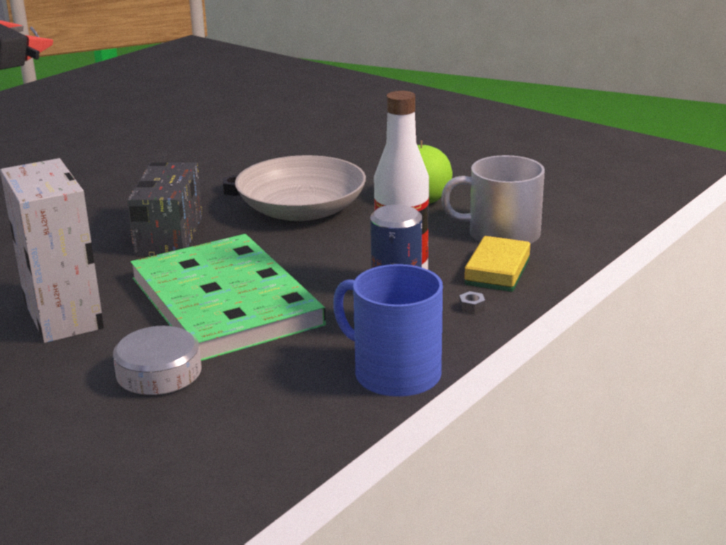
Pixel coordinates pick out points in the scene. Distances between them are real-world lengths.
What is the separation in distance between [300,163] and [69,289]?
0.465 m

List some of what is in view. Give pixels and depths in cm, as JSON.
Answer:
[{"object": "bowl", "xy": [300, 186], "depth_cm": 150.5}, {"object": "box", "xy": [52, 248], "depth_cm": 111.9}]

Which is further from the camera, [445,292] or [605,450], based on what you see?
[445,292]

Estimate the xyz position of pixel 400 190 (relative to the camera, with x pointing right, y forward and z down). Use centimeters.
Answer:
(4.1, 116.5, -8.8)

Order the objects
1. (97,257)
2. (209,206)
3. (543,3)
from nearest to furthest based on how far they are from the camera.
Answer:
(97,257), (209,206), (543,3)

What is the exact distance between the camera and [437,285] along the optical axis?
3.477ft

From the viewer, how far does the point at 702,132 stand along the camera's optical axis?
360.9 centimetres

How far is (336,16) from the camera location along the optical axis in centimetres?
433.4

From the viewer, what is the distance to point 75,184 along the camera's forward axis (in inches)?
44.17

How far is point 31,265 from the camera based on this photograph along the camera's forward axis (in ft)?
3.660

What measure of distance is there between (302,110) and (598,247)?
2.193 ft

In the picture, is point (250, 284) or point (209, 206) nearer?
point (250, 284)

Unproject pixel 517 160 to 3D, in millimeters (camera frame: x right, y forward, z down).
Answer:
(197, 1378, -142)

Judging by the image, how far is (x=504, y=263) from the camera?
125.0 cm

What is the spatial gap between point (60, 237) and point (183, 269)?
6.94 inches

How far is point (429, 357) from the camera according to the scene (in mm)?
1048

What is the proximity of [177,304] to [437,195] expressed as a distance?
417 millimetres

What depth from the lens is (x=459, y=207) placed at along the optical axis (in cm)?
145.3
